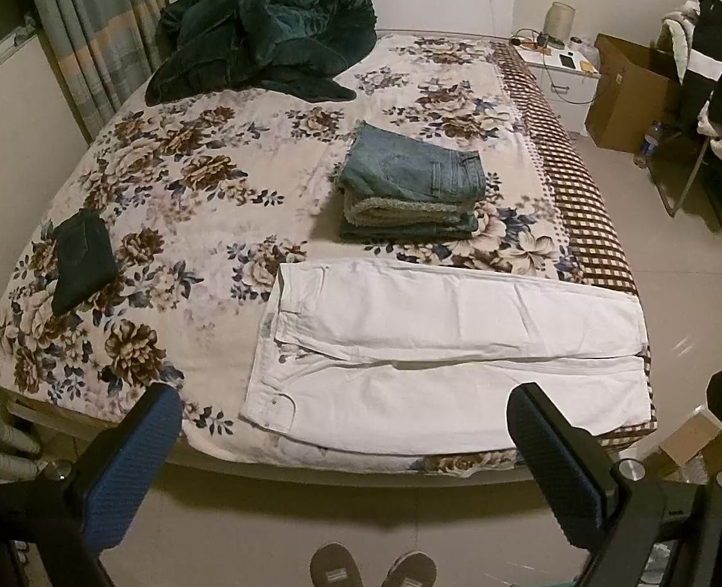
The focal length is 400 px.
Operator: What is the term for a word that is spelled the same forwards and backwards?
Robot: A palindrome
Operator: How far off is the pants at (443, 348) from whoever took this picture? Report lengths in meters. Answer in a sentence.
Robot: The pants at (443, 348) sits 0.776 metres from the camera.
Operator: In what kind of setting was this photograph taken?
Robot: The photograph was taken in a bedroom.
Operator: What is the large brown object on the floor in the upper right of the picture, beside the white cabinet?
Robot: A cardboard box
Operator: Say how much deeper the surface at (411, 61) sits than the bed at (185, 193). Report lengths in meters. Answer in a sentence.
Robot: Subtracting the depth of the bed at (185, 193) from that of the surface at (411, 61) gives 0.458 metres.
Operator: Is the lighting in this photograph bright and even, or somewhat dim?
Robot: Somewhat dim
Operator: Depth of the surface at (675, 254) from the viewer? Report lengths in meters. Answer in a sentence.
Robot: The z-distance from the camera to the surface at (675, 254) is 1.548 metres.
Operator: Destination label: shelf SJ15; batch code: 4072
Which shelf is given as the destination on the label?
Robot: Shelf SJ15
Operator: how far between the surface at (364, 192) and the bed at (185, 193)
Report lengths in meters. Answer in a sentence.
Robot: The straight-line distance between the surface at (364, 192) and the bed at (185, 193) is 0.542 metres.
